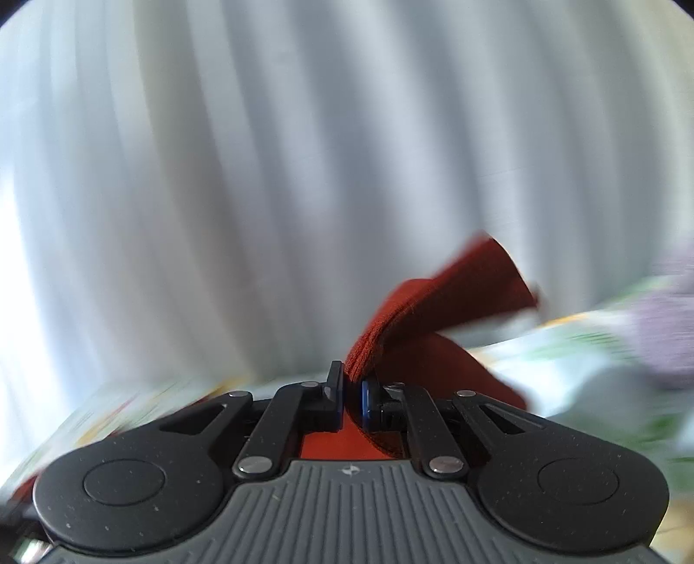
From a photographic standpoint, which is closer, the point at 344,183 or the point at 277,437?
the point at 277,437

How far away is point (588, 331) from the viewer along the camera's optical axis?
303mm

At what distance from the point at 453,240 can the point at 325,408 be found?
379mm

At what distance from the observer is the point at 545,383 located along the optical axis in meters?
0.293

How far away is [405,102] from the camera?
34.2cm

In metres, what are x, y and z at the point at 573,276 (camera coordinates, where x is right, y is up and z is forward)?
(0.323, 0.030, 0.395)

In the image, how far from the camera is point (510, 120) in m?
0.322

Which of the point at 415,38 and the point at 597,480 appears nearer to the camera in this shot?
the point at 597,480

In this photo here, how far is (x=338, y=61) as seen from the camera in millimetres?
328

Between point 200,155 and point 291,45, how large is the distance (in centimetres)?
20.4

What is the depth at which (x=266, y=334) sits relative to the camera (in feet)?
1.752

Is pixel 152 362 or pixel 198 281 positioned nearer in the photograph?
pixel 198 281

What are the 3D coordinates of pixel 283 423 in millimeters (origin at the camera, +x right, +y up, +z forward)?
(-17, -30, 72)

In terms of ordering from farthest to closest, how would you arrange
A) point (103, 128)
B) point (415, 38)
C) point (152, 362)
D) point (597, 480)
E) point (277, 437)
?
point (152, 362) → point (103, 128) → point (415, 38) → point (277, 437) → point (597, 480)

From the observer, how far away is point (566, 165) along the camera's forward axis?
1.078 ft

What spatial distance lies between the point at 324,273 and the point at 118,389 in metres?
0.622

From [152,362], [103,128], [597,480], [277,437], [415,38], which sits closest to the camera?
[597,480]

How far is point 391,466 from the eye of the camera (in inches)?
2.26

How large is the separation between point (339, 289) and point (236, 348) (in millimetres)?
206

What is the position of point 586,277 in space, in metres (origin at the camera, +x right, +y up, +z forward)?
(0.347, 0.030, 0.392)

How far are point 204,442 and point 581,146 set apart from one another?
1.535 feet

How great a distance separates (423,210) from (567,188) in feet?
0.670

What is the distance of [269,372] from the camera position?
22.23 inches
